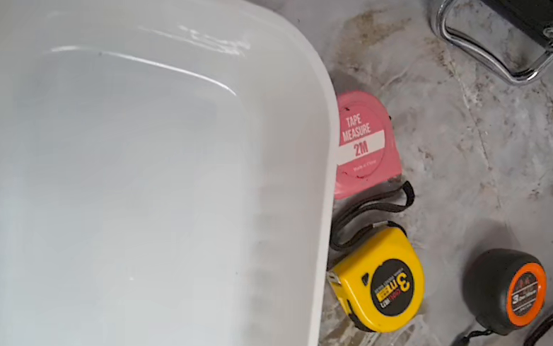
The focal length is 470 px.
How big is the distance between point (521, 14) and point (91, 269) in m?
0.333

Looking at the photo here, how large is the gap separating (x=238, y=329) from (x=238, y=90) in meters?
0.130

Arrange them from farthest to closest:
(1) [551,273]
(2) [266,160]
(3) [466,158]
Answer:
1. (1) [551,273]
2. (3) [466,158]
3. (2) [266,160]

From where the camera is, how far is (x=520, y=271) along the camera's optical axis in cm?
34.1

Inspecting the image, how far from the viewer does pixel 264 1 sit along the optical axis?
294mm

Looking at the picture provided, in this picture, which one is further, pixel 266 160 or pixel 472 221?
pixel 472 221

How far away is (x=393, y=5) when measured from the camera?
339 mm

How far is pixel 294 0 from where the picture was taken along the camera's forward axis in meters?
0.304

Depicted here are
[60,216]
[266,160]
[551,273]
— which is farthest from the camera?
[551,273]

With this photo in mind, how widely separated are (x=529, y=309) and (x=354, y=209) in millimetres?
158

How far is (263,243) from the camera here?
0.273m

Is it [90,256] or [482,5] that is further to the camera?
[482,5]

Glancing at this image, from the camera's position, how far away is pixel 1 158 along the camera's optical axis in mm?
224

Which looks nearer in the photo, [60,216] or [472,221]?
[60,216]

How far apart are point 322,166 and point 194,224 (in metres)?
0.081

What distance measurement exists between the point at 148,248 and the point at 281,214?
0.245 ft

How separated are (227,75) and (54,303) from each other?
146 millimetres

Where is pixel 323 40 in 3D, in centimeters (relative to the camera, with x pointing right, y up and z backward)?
(2.8, 7.4, -31.3)

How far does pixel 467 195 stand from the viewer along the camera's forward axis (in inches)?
14.60

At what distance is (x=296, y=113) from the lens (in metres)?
0.257

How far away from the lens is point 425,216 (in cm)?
35.1

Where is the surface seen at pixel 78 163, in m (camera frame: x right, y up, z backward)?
(-0.101, 0.003, -0.240)

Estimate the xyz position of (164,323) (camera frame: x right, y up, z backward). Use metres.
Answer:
(-0.063, -0.080, -0.255)
